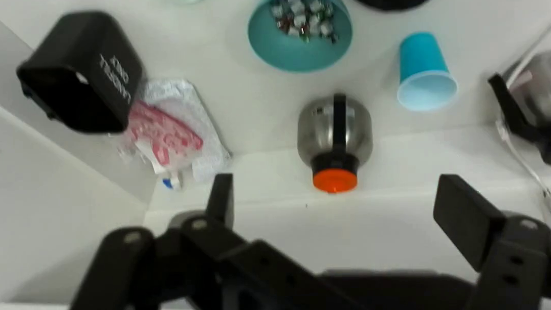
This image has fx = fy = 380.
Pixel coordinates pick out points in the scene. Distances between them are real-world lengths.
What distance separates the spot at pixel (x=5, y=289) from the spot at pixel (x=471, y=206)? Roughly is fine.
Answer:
It's about 81 cm.
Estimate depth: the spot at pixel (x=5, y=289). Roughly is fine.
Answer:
Approximately 67 cm.
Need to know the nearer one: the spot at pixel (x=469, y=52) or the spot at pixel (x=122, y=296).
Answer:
The spot at pixel (x=122, y=296) sits closer.
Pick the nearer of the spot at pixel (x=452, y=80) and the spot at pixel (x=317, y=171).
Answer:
The spot at pixel (x=452, y=80), by the look of it.
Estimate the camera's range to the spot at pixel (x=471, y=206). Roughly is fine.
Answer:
The spot at pixel (x=471, y=206) sits about 14 cm away.
